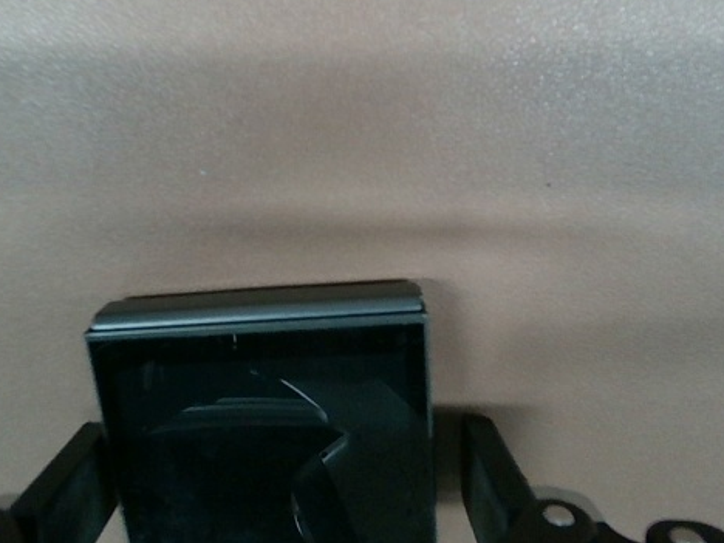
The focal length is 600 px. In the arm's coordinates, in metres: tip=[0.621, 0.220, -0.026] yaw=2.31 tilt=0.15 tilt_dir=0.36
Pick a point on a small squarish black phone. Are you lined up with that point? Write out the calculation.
Small squarish black phone: at (263, 440)
Going straight down, the gripper lands at: (292, 433)
Gap right in the picture ≈ -0.002 m
Gap up in the picture ≈ 0.020 m
Picture right, in the arm's axes = (cos(yaw), sin(yaw)) = (cos(2.31), sin(2.31)) = (-0.674, 0.739)
Picture up, in the arm's axes = (-sin(yaw), cos(yaw)) = (-0.739, -0.674)
Move = gap right · picture right + gap up · picture up = -0.002 · (-0.674, 0.739) + 0.020 · (-0.739, -0.674) = (-0.013, -0.015) m
New position = tip + move = (0.621, 0.220) + (-0.013, -0.015) = (0.608, 0.205) m
Distance to move = √((-0.013)² + (-0.015)²) = 0.01985 m
Lined up (within 0.02 m)? 0.01985 < 0.02, so yes
